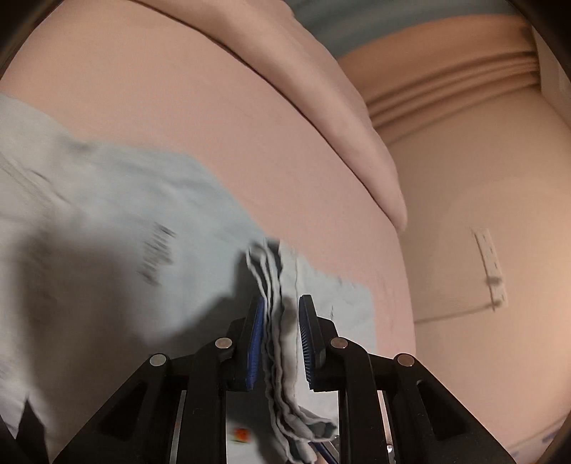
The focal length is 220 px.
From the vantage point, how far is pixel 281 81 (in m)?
0.300

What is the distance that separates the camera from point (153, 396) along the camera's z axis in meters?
0.046

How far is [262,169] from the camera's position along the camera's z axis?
0.756 feet

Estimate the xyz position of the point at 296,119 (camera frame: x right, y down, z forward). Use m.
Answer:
(0.026, -0.229, 0.363)

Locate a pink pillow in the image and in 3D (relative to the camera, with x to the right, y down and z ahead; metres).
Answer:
[342, 106], at (0.124, -0.277, 0.377)

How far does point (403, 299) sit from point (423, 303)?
1.341 ft

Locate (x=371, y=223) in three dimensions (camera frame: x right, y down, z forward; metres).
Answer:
(0.227, -0.046, 0.521)

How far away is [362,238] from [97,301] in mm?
430

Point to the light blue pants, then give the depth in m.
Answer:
(118,228), 0.099 m

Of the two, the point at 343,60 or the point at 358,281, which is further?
the point at 343,60

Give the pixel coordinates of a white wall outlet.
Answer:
[491, 264]

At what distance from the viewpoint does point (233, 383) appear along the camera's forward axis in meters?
0.063

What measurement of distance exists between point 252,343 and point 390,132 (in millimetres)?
1454

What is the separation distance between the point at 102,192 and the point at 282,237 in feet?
0.543

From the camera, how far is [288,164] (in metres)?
0.280

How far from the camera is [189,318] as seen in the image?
115mm

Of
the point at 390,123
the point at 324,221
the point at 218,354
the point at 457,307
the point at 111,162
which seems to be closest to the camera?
the point at 218,354

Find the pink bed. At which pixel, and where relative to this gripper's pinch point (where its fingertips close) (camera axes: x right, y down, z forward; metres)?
(200, 118), offset (-0.078, -0.154, 0.046)

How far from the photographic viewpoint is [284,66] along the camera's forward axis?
0.275m

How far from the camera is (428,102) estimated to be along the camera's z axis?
87.9 cm

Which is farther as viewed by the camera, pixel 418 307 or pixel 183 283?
pixel 418 307
